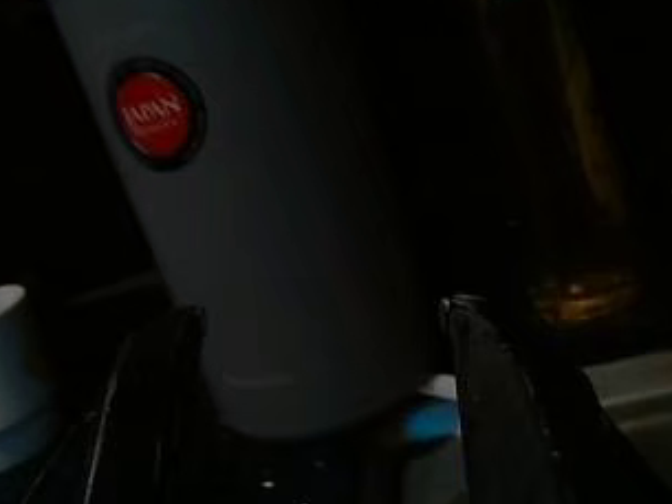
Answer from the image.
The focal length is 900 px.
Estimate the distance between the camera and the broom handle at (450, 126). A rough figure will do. can't see any broom handle
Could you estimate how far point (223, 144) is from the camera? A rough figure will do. 36 cm
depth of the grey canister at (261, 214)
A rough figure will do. 36 cm
